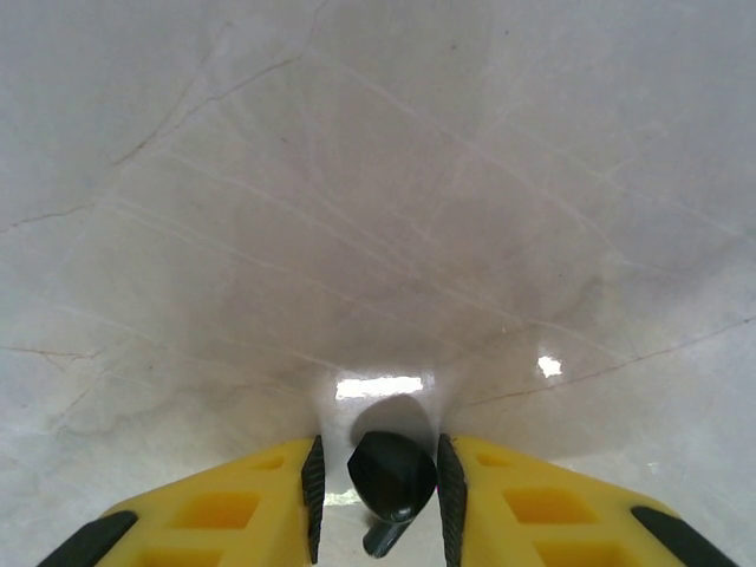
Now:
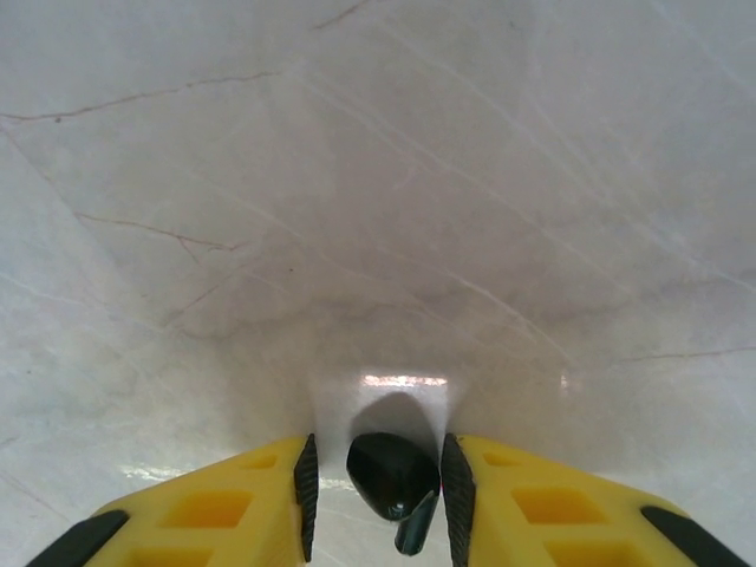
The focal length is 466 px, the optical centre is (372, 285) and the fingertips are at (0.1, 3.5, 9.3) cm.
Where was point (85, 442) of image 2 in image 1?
[4, 540]
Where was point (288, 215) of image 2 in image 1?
[135, 322]
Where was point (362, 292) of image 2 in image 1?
[219, 377]
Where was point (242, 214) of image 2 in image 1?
[93, 326]
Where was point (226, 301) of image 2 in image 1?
[100, 401]
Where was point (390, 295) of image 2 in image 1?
[245, 377]
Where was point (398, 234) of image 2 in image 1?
[236, 325]
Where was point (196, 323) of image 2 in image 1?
[78, 422]
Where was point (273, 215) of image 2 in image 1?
[121, 324]
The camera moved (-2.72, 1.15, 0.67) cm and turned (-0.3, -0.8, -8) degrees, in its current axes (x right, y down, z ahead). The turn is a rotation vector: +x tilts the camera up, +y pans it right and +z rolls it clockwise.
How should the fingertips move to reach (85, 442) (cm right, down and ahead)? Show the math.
Same point in image 1: (4, 540)
Lens distortion: small
Corrected for the turn = (4, 540) rotated by (0.3, 0.8, 8) degrees = (-16, 482)
Parallax in x = -16 - 85 = -101 px
Pixels from centre = -16 - 372 = -388 px
Depth = (focal length * move right - pixels from centre * move ahead) / parallax = (466 * (-2.72) - (-388) * 0.67) / (-101) = (-1267.52 - (-259.96)) / (-101) = -1007.56 / (-101) = 10.0 cm
Right of the camera = (x - centre x) * depth / focal length = (85 - 372) * 10.0 / 466 = -6.2 cm
Down from the camera = (y - centre y) * depth / focal length = (442 - 285) * 10.0 / 466 = 3.4 cm
From the fingertips = (right, down, depth) - fingertips = (-6.2, 3.4, 10.0) - (0.1, 3.5, 9.3) = (-6.3, -0.1, 0.7) cm
Between the fingers? no
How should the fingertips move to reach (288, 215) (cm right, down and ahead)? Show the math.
Same point in image 1: (135, 322)
Lens distortion: small
Corrected for the turn = (135, 322) rotated by (0.3, 0.8, 8) degrees = (141, 287)
Parallax in x = 141 - 288 = -147 px
Pixels from centre = 141 - 372 = -231 px
Depth = (focal length * move right - pixels from centre * move ahead) / parallax = (466 * (-2.72) - (-231) * 0.67) / (-147) = (-1267.52 - (-154.77)) / (-147) = -1112.75 / (-147) = 7.6 cm
Right of the camera = (x - centre x) * depth / focal length = (288 - 372) * 7.6 / 466 = -1.4 cm
Down from the camera = (y - centre y) * depth / focal length = (215 - 285) * 7.6 / 466 = -1.1 cm
From the fingertips = (right, down, depth) - fingertips = (-1.4, -1.1, 7.6) - (0.1, 3.5, 9.3) = (-1.5, -4.6, -1.7) cm
Between the fingers? no
